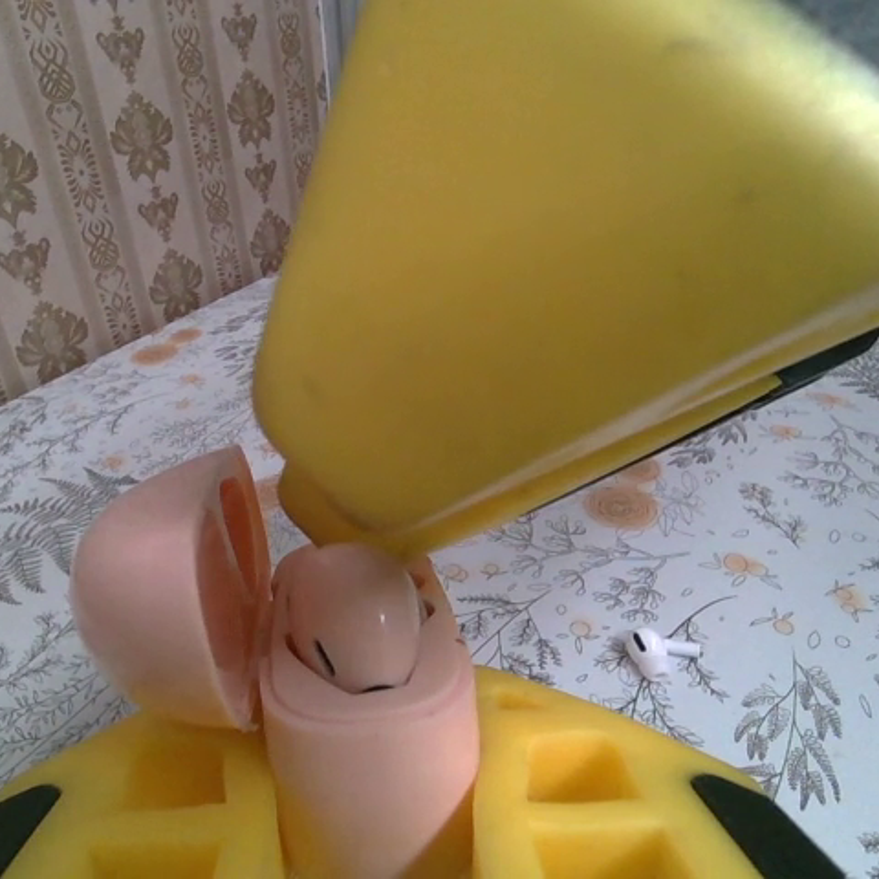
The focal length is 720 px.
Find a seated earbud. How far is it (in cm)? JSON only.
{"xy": [359, 638], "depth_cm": 6.1}
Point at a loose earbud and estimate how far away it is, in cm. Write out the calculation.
Pixel: (661, 645)
Opposite edges: (650, 680), (663, 638)
Span in the image = √((663 − 650)² + (680 − 638)²) = 44 px
Real span ≈ 1.8 cm
Distance = focal length × real span / span in the image = 720 × 1.8 / 44 = 29.5 cm
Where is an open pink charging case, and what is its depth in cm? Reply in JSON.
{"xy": [339, 716], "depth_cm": 5.8}
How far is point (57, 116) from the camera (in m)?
0.55
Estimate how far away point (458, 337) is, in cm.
4.0
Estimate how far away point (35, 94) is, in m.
0.54
